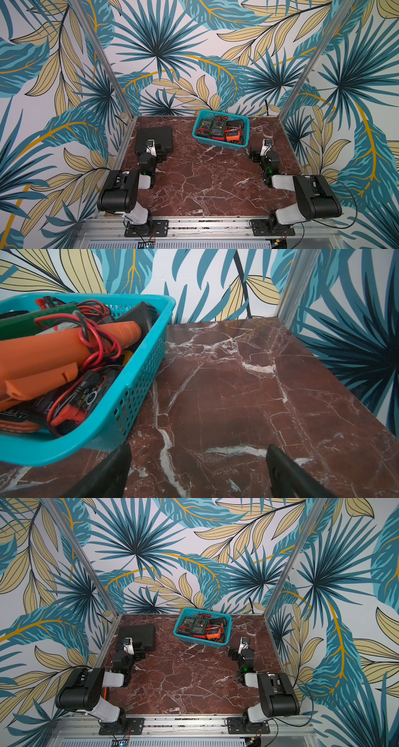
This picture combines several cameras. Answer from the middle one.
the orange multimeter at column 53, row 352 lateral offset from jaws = Left 12.2 centimeters
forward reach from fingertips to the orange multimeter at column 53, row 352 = 5.0 centimeters
